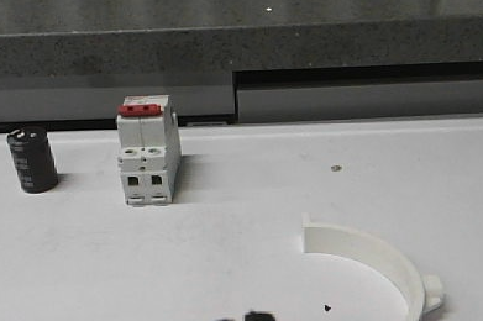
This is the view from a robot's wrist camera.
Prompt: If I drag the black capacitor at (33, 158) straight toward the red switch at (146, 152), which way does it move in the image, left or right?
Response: Right

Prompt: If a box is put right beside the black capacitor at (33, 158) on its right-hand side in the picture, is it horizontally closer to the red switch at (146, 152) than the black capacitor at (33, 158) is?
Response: Yes

